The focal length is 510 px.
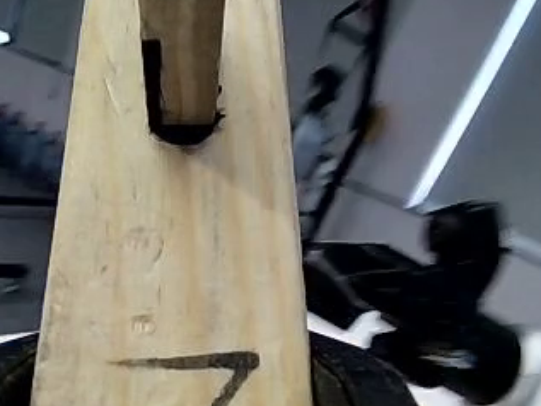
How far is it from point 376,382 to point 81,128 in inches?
2.53

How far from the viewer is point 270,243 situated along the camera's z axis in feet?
0.274

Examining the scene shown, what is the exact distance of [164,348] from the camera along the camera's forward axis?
7.1 cm

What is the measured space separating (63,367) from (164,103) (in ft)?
0.149

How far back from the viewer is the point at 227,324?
0.075 m

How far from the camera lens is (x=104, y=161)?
0.286ft

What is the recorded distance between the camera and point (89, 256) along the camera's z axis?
0.078 metres

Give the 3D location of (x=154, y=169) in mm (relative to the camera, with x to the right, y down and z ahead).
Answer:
(-19, -6, 87)

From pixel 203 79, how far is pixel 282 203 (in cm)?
2.3

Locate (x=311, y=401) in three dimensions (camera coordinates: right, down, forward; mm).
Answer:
(6, 28, 72)

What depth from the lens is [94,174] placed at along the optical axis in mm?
86

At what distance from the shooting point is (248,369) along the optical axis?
7.1cm

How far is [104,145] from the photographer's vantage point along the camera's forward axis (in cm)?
8.9

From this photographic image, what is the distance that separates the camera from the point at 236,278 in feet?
0.259

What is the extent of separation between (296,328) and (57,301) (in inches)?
1.43

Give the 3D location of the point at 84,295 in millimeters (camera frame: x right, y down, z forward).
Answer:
(-28, 14, 74)
